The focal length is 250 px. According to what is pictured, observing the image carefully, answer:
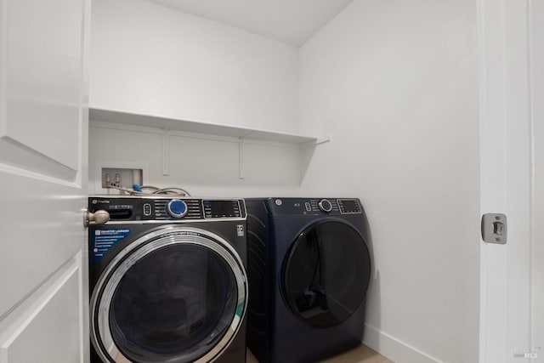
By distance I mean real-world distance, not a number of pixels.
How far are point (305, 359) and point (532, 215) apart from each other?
1326mm

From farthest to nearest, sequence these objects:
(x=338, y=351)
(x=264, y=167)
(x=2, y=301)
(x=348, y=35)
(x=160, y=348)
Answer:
(x=264, y=167), (x=348, y=35), (x=338, y=351), (x=160, y=348), (x=2, y=301)

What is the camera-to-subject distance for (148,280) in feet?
3.63

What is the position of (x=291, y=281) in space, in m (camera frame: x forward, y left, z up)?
(1.36, -0.10, -0.55)

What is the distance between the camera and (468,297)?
1.17m

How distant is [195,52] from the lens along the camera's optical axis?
208 centimetres

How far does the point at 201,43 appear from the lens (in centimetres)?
210

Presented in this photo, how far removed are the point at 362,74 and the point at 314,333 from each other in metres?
1.72

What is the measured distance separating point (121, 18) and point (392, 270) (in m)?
2.55

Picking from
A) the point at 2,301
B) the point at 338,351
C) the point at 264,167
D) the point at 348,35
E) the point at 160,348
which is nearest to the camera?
the point at 2,301

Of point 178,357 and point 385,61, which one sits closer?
point 178,357

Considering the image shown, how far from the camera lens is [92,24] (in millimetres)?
1748

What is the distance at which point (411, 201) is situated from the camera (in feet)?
4.74

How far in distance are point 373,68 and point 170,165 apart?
164cm

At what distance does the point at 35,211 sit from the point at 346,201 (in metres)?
1.53

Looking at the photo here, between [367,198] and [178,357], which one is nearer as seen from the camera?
[178,357]

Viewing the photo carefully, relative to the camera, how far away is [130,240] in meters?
1.07

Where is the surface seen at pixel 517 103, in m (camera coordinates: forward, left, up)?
(0.56, -0.54, 0.17)

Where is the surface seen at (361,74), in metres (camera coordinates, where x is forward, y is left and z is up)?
(1.80, -0.64, 0.77)

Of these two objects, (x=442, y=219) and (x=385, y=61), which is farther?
(x=385, y=61)

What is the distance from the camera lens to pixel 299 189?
246 cm

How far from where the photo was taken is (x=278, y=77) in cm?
243

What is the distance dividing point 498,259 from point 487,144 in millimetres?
268
